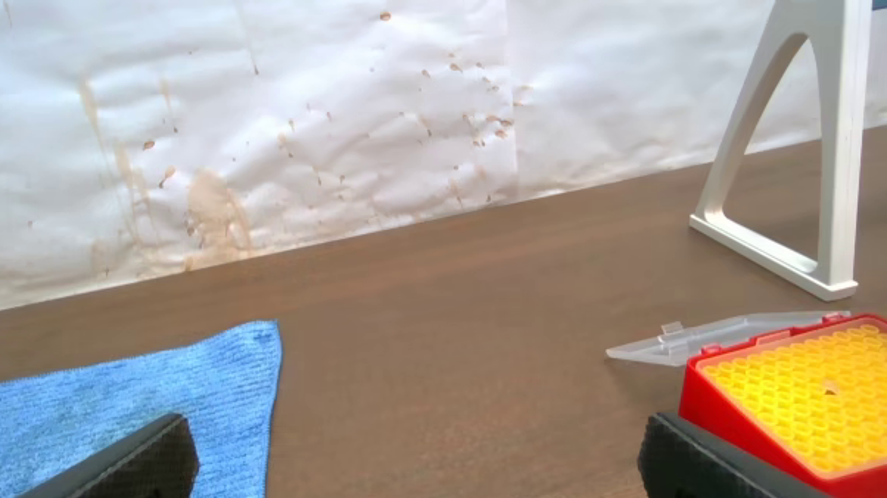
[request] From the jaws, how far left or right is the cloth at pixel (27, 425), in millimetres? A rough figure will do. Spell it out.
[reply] Left by three hundred thirteen millimetres.
